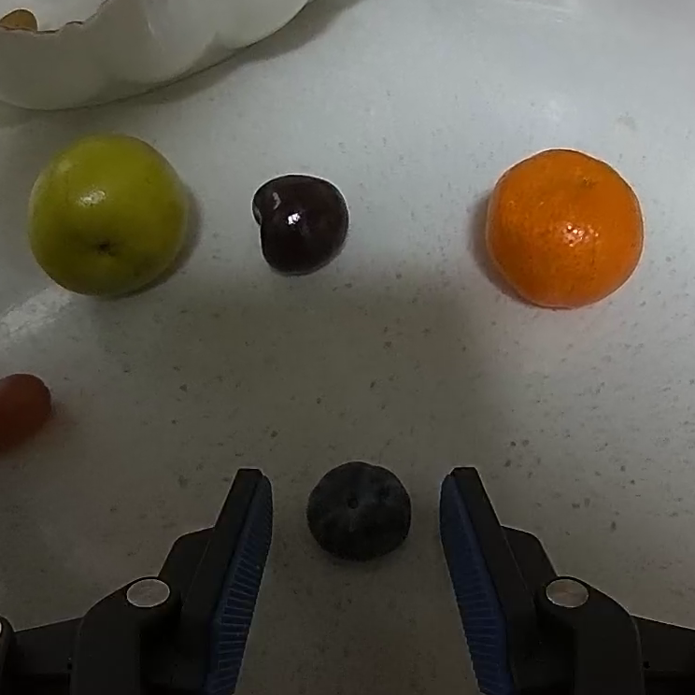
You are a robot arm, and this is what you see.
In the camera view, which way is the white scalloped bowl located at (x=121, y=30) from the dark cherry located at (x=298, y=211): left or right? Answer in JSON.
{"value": "left"}
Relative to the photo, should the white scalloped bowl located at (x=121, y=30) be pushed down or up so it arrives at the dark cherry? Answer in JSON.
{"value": "down"}
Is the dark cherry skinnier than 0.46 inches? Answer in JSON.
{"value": false}
